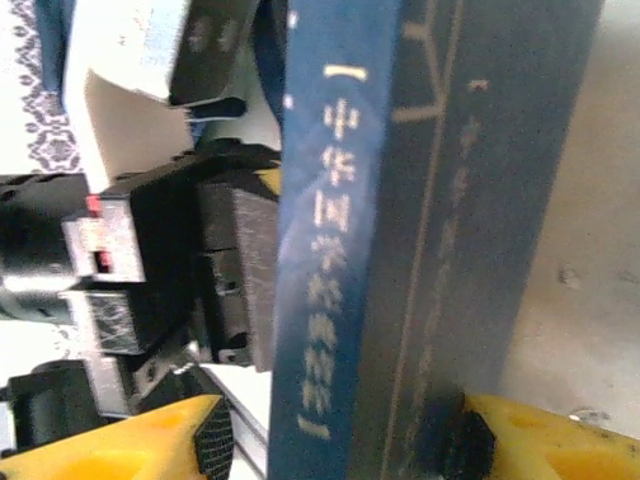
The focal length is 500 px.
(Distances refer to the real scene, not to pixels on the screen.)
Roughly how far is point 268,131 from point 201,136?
108mm

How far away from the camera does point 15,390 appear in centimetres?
39.8

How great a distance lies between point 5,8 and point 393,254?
75.5 cm

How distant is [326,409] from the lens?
58 mm

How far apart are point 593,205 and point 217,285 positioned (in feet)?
0.346

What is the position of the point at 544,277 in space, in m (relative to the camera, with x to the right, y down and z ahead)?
(0.061, 0.010, 0.134)

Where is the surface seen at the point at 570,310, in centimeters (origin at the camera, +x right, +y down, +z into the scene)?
(6.6, 1.9, 12.8)

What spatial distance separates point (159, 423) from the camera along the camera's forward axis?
0.080 m

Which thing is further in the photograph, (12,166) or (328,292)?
(12,166)

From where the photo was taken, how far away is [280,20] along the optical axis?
232 millimetres

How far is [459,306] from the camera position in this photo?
7.7cm

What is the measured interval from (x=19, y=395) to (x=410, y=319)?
42.8cm

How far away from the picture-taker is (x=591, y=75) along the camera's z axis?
0.116 meters

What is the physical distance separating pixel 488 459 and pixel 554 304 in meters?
0.070

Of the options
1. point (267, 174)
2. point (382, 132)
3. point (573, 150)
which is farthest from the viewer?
point (267, 174)

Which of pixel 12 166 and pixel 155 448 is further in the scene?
pixel 12 166

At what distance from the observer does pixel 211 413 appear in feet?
0.276

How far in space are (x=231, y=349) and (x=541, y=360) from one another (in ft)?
0.307

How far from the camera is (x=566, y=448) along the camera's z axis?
0.069 meters

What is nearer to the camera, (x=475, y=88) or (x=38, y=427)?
(x=475, y=88)

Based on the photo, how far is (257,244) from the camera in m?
0.137

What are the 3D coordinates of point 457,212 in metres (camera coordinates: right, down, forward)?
(0.018, -0.004, 0.066)

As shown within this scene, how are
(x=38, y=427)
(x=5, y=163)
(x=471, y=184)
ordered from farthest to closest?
(x=5, y=163), (x=38, y=427), (x=471, y=184)
